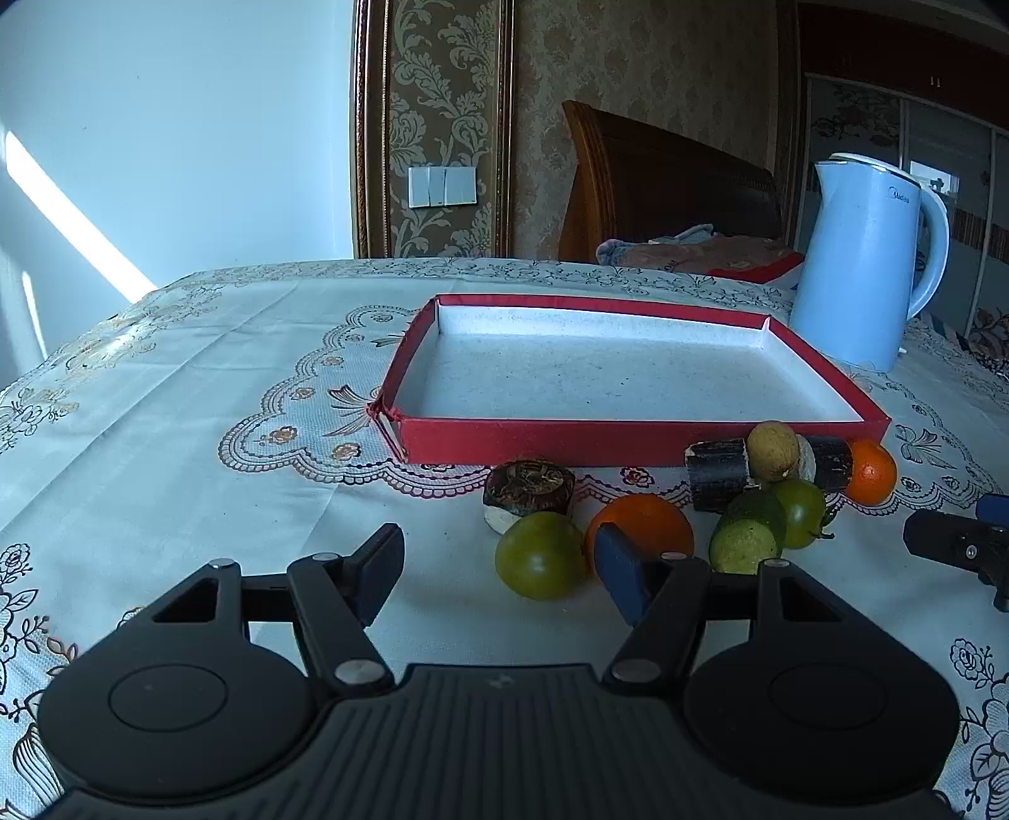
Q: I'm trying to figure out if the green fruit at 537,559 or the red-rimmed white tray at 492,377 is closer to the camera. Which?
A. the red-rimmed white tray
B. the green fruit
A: B.
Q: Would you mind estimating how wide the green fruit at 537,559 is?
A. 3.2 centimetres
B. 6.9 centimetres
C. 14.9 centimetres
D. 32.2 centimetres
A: A.
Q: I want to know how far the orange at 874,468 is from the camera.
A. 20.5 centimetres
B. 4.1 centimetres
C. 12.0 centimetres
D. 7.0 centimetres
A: A.
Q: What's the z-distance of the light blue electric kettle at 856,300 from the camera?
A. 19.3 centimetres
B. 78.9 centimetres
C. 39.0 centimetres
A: C.
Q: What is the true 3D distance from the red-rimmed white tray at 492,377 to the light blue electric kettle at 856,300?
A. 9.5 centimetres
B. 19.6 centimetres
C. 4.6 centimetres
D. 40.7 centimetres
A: D.
